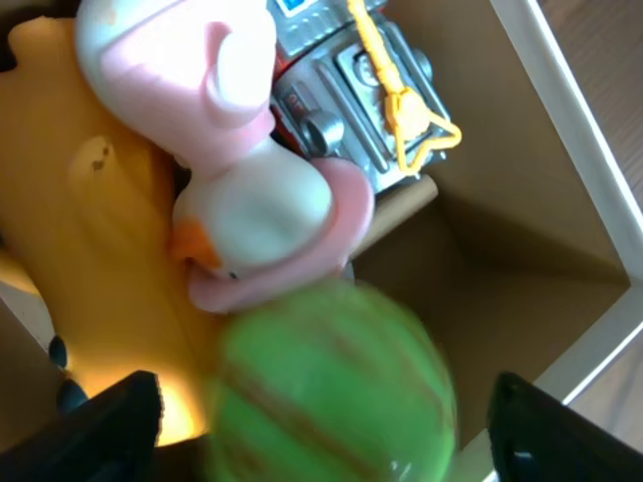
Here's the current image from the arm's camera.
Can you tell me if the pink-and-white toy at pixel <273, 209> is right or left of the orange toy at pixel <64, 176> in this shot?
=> Right.
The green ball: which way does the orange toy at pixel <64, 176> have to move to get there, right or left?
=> Right.
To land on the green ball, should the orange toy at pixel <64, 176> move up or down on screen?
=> Down.
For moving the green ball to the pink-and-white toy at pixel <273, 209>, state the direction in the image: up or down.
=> Up.
